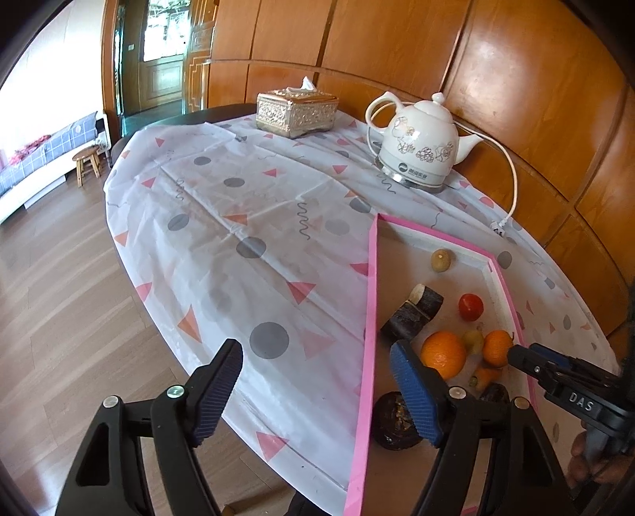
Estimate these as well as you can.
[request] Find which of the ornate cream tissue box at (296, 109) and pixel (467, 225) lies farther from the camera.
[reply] ornate cream tissue box at (296, 109)
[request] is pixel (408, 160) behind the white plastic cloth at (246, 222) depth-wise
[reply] Yes.
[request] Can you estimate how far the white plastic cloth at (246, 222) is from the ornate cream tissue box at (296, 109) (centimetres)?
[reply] 32.9
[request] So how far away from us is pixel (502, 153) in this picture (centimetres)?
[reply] 36.7
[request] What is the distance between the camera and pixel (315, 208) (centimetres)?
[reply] 31.1
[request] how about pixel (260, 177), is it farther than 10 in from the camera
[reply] Yes.
